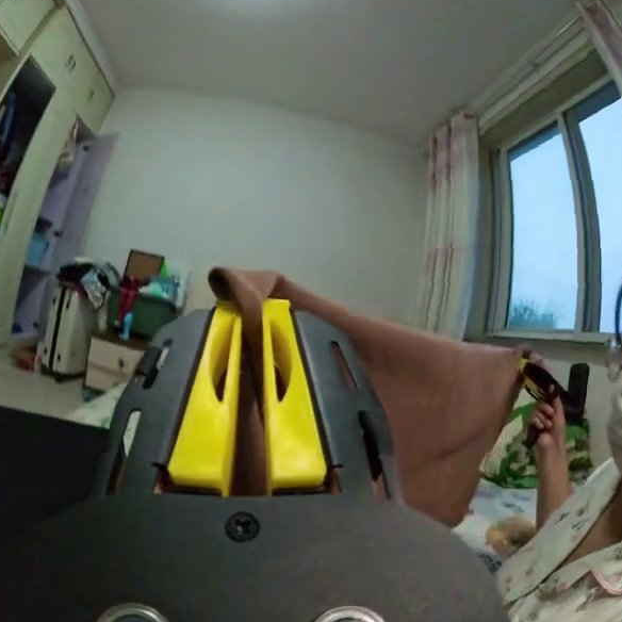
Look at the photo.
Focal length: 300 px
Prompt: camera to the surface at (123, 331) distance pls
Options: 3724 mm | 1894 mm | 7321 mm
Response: 1894 mm

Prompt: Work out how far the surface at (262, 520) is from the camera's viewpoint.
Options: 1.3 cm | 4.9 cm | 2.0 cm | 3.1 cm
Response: 4.9 cm

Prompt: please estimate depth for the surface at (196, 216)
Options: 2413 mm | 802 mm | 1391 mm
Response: 2413 mm

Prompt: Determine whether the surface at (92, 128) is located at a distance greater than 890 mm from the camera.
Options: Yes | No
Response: Yes

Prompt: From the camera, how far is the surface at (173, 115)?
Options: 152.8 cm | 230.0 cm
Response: 230.0 cm

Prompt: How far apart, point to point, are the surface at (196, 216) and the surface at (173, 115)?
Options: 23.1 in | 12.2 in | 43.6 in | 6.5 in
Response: 43.6 in

